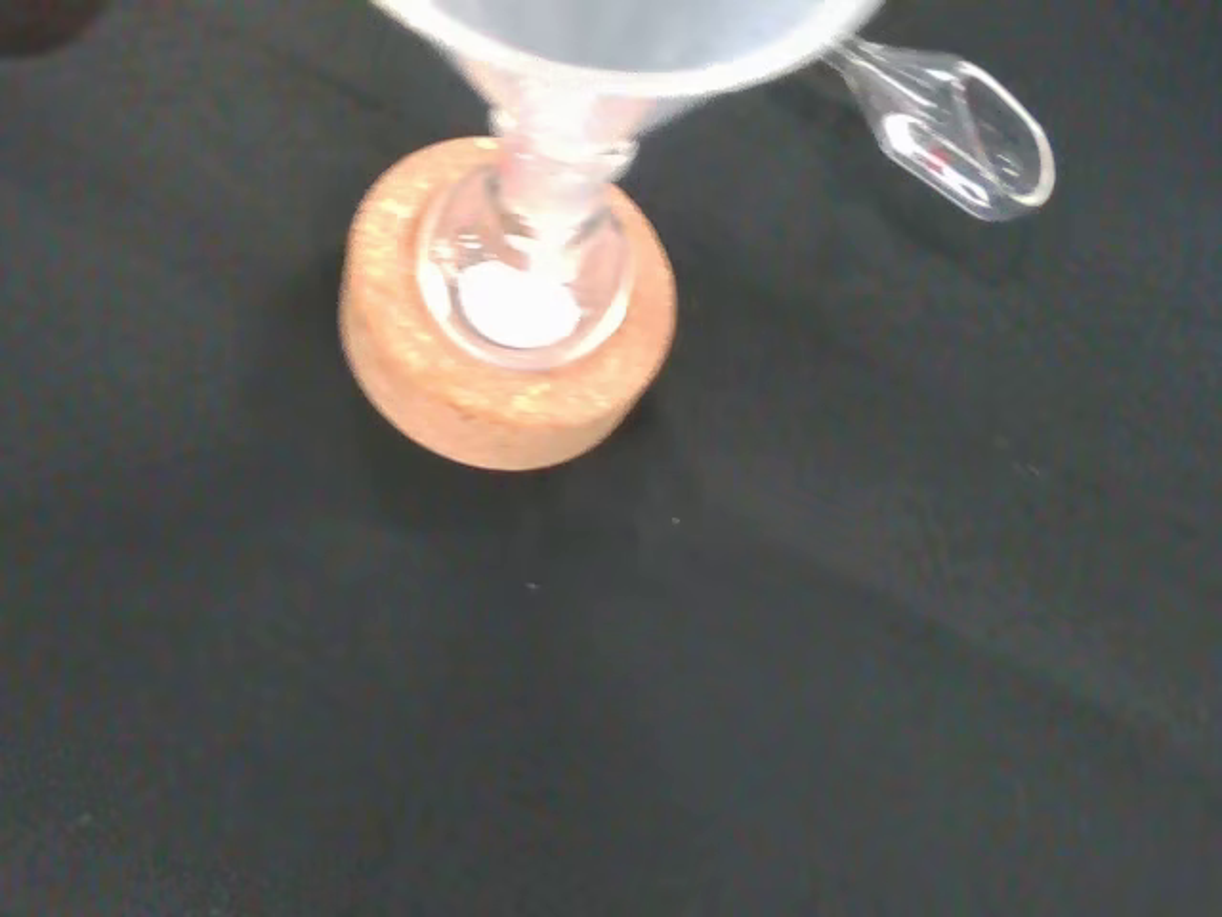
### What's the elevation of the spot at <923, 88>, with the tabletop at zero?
~20 mm.

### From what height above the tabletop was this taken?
~266 mm.

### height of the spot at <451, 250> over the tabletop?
~38 mm.

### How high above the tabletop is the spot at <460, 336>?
~30 mm.

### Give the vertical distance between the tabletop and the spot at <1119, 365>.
~0 mm.

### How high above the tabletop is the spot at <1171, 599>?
~0 mm.

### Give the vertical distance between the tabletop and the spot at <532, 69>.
~139 mm.

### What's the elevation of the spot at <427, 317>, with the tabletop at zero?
~30 mm.

